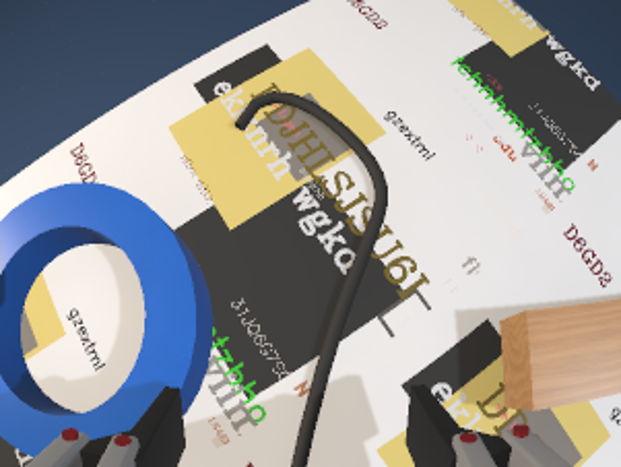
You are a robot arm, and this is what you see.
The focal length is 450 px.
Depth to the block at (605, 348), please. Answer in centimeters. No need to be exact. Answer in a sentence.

The camera is separated from the block at (605, 348) by 14 centimetres.

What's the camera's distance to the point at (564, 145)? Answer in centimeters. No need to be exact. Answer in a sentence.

The point at (564, 145) appears at a camera distance of 19 centimetres.

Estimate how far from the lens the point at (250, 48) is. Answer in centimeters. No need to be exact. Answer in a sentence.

Seen from the camera, the point at (250, 48) lies at a depth of 22 centimetres.

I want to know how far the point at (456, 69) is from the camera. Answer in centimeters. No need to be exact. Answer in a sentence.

The estimated depth of the point at (456, 69) from the camera is 21 centimetres.

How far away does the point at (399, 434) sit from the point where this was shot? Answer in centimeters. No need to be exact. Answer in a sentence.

The point at (399, 434) has a depth from the camera of 16 centimetres.

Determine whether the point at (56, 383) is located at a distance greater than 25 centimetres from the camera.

nope

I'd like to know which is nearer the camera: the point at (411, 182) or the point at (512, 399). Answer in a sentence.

Measured from the camera, the closer of the point at (411, 182) and the point at (512, 399) is the point at (512, 399).

